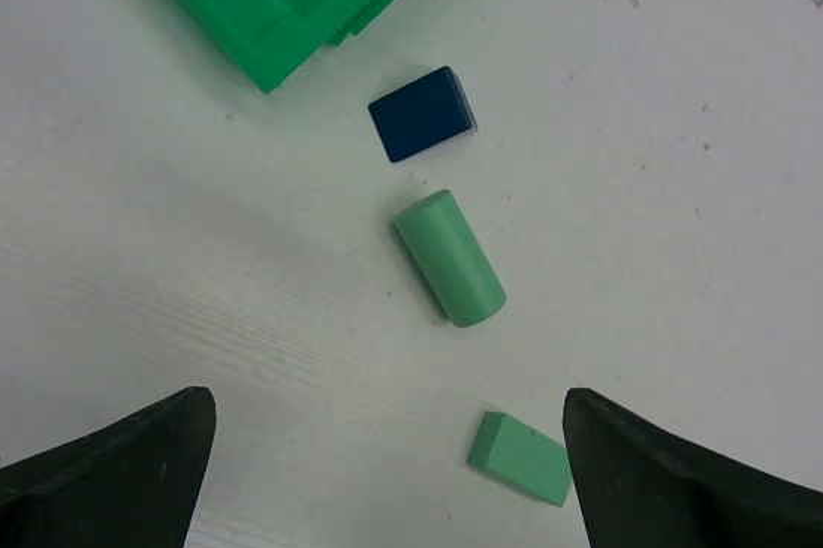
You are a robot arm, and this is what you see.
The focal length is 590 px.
Operator: What forward advance puts the fingertips level with the dark blue block? Answer in cm. Round it. Say it as you would aloud.
Robot: Seventeen centimetres
Operator: does the gripper need to shift right to line up with the dark blue block
Robot: Yes
Operator: How far forward must the end effector still travel before its fingertips draw level with the bright green plastic bin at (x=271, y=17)? Answer in cm. Round it. Say it as you would aloud.
Robot: Fourteen centimetres
